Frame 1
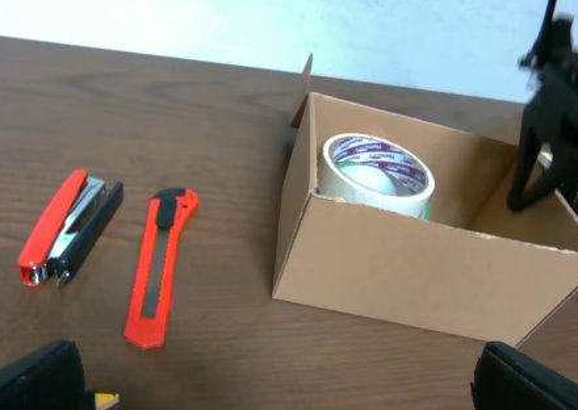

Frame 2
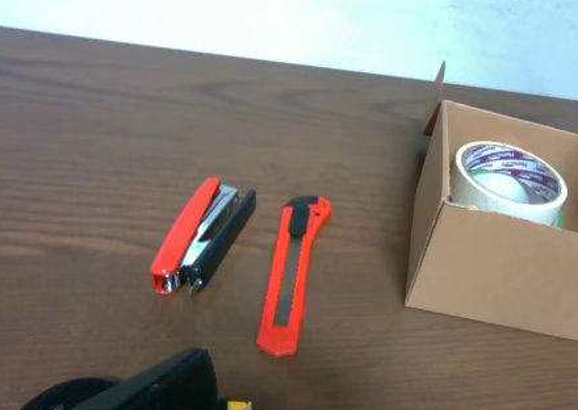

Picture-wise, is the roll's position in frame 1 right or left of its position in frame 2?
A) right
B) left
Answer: B
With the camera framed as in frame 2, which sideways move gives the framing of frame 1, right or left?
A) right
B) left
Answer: A
